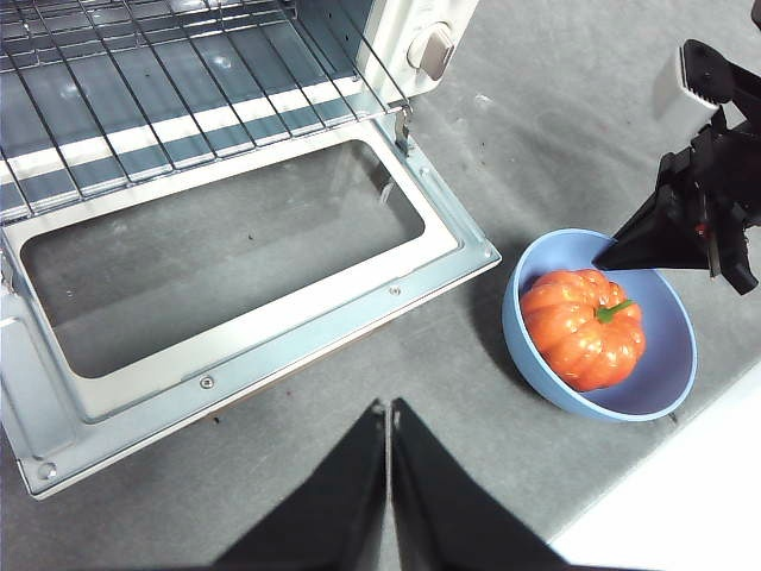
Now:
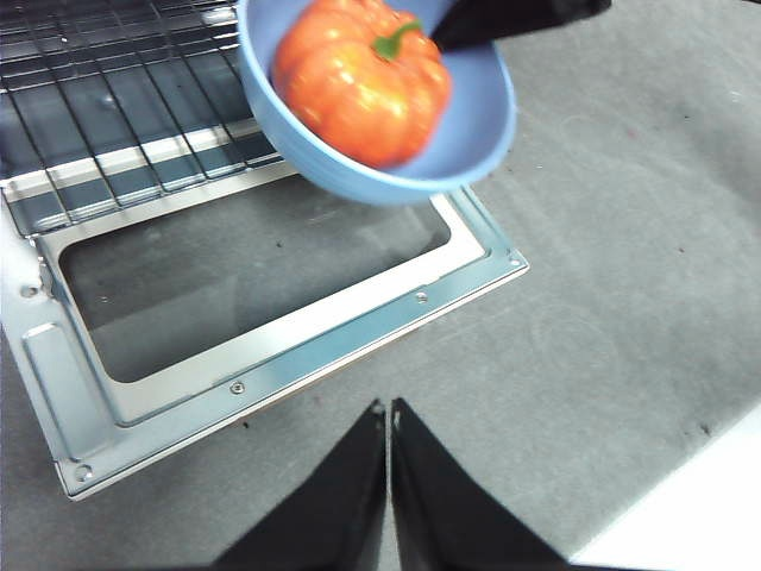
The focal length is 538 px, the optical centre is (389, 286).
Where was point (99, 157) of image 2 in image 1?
[62, 148]
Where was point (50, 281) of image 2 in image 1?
[11, 275]
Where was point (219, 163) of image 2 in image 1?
[187, 154]
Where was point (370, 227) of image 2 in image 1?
[343, 220]
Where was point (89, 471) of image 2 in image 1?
[53, 469]
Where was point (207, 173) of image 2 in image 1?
[175, 163]
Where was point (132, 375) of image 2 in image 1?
[97, 370]
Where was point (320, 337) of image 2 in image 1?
[292, 330]
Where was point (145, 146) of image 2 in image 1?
[110, 137]
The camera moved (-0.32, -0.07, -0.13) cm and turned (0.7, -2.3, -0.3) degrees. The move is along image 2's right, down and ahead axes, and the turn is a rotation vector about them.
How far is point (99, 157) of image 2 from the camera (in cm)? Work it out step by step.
Same point in image 1: (62, 148)
Lens distortion: small
With the camera's turn undone = (62, 148) rotated by (-0.7, 2.3, 0.3) degrees = (92, 156)
Parallax in x = 92 - 99 = -7 px, too small to triangulate
Estimated depth: about 32.1 cm
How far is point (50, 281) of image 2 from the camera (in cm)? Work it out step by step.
Same point in image 1: (11, 275)
Lens distortion: small
With the camera's turn undone = (11, 275) rotated by (-0.7, 2.3, 0.3) degrees = (43, 280)
Parallax in x = 43 - 50 = -7 px, too small to triangulate
Estimated depth: about 28.0 cm
